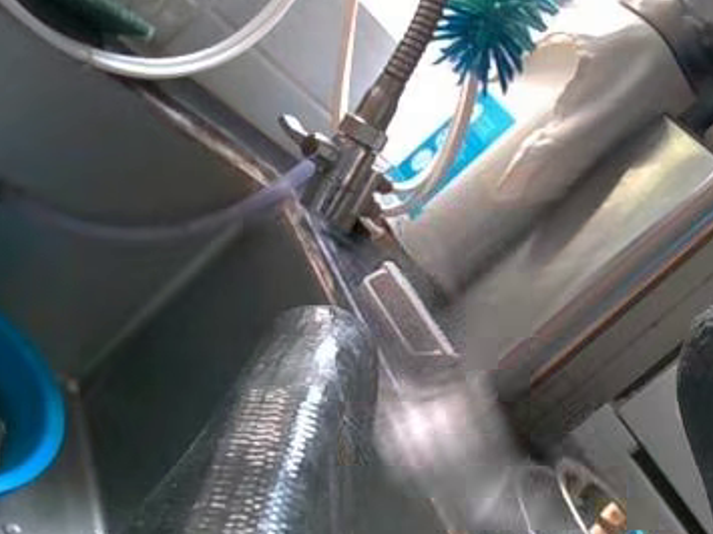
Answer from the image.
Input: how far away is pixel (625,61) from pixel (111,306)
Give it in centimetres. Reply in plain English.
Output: ~39.3 centimeters
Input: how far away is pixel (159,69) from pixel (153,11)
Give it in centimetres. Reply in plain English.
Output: ~4.1 centimeters
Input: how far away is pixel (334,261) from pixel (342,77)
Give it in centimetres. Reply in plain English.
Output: ~11.7 centimeters
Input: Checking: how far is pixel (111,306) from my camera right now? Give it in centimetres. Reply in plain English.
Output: Close to 59.0 centimeters.
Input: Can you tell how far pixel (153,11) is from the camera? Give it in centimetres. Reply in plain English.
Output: 50.6 centimeters or so.
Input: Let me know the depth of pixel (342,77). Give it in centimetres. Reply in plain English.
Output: Close to 51.9 centimeters.
